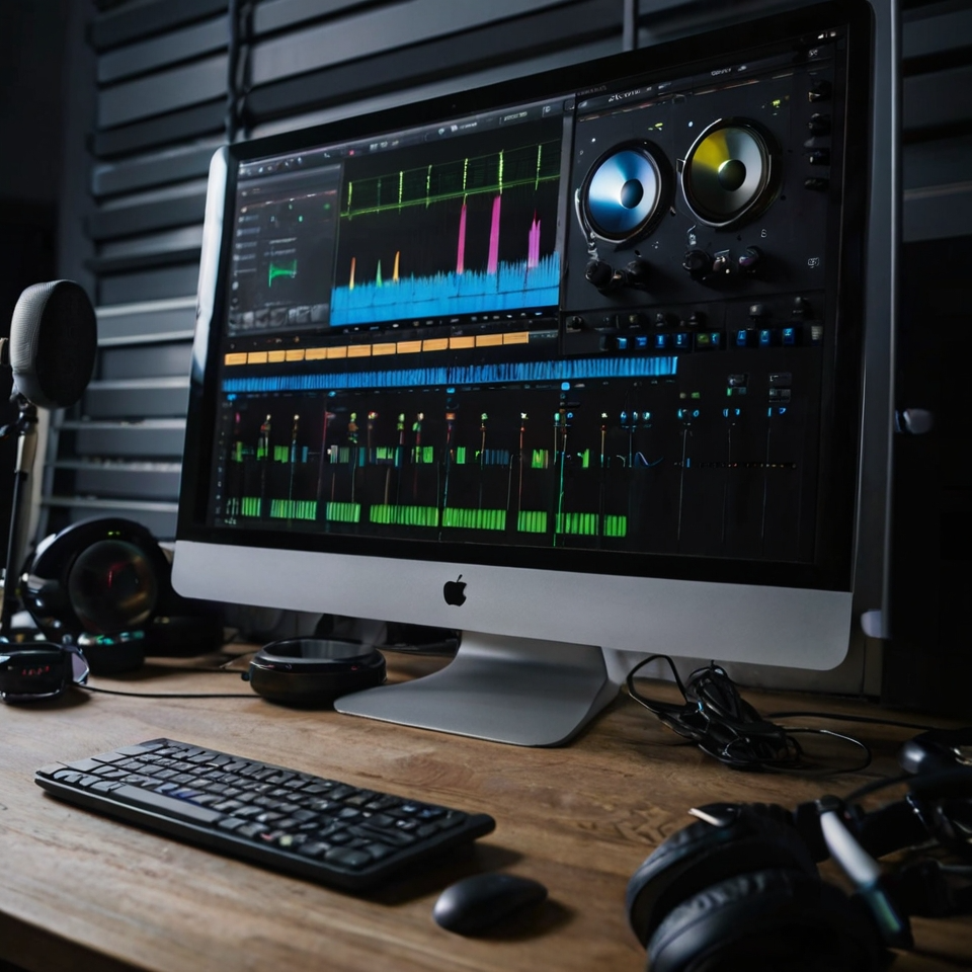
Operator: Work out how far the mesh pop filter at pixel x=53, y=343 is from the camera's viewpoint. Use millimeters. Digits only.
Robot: 1367
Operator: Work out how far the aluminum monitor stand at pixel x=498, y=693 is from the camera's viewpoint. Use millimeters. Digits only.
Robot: 1144
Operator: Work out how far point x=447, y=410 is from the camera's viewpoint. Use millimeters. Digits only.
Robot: 1166
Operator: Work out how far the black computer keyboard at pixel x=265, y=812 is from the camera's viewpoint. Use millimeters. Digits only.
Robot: 838
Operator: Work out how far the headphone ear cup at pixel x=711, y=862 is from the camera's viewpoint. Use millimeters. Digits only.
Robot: 717
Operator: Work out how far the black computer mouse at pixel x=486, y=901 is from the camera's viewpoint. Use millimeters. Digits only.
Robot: 747
